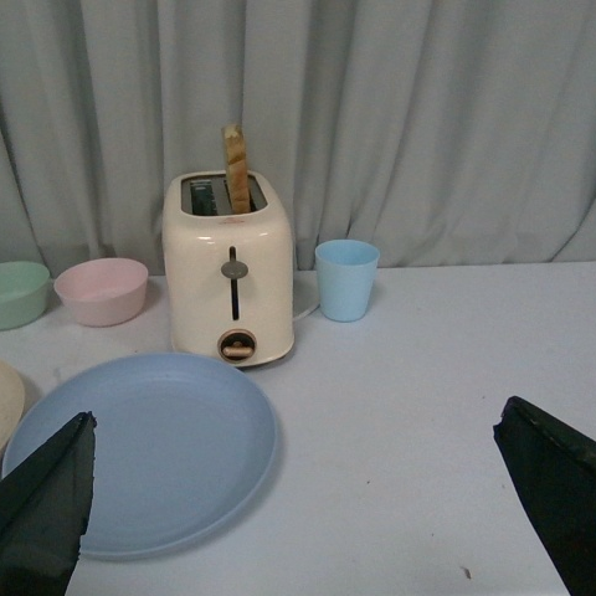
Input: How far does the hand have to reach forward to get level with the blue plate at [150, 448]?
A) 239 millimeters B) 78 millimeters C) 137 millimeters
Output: A
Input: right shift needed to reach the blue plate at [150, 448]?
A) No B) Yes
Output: A
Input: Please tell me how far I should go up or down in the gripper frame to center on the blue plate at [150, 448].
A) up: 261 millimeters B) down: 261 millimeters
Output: B
